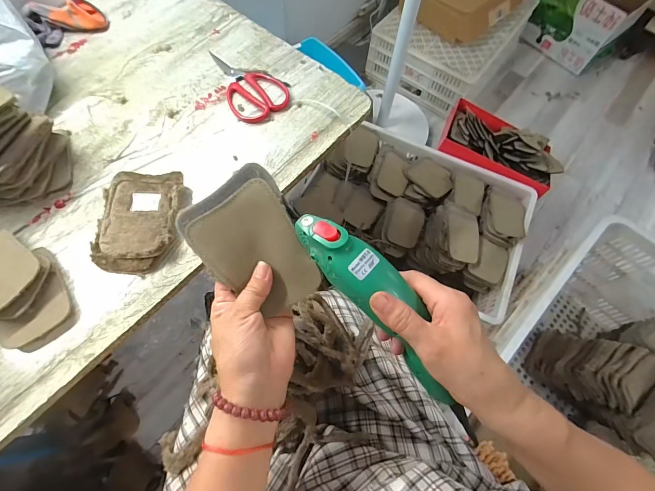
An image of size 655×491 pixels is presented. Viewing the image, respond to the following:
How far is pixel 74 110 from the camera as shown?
0.55m

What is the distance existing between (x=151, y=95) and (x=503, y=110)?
1.38m

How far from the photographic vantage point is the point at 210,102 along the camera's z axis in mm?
564

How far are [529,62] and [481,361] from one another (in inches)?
70.81

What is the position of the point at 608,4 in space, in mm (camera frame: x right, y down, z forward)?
(1083, -927, 1289)

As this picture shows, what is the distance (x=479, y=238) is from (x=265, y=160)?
0.60 m

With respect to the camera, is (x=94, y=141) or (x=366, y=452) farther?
(x=94, y=141)

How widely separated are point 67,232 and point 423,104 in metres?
1.24

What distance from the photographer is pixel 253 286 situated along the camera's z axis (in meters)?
0.30

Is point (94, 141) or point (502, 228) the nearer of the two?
point (94, 141)

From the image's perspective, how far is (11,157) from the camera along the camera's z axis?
1.377 ft

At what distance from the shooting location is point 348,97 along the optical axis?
0.57m

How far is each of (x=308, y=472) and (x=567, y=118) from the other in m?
1.61

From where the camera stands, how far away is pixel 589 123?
1348 millimetres

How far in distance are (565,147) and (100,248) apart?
1.55 m

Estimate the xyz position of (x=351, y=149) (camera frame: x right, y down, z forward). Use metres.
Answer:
(0.069, -0.274, 0.950)

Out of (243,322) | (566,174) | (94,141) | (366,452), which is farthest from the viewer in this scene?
(566,174)

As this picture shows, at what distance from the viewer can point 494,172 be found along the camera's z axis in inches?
37.26

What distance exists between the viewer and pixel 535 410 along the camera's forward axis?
240 millimetres

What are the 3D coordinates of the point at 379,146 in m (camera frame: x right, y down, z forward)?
(0.161, -0.303, 1.030)

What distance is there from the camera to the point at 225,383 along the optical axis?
26.7 centimetres

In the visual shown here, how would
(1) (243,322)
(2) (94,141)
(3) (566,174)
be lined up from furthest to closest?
(3) (566,174) > (2) (94,141) > (1) (243,322)

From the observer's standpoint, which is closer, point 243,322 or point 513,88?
point 243,322
